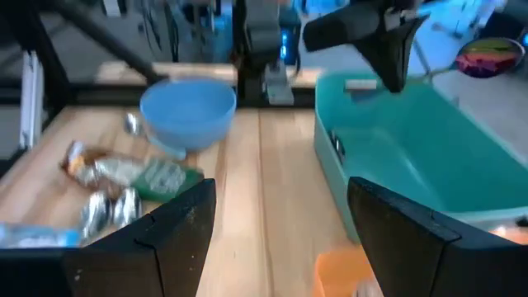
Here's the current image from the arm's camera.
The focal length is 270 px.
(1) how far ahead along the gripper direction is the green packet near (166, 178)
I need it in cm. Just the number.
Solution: 22.9
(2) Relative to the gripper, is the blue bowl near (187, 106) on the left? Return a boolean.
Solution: true
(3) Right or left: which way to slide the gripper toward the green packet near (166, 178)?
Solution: left
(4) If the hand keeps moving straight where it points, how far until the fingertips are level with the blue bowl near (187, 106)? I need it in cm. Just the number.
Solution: 38.5
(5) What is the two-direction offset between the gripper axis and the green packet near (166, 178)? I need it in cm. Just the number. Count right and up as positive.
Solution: (-14.2, -11.2)
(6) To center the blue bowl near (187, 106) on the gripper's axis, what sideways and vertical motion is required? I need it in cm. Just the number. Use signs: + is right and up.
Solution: (-14.7, -4.7)
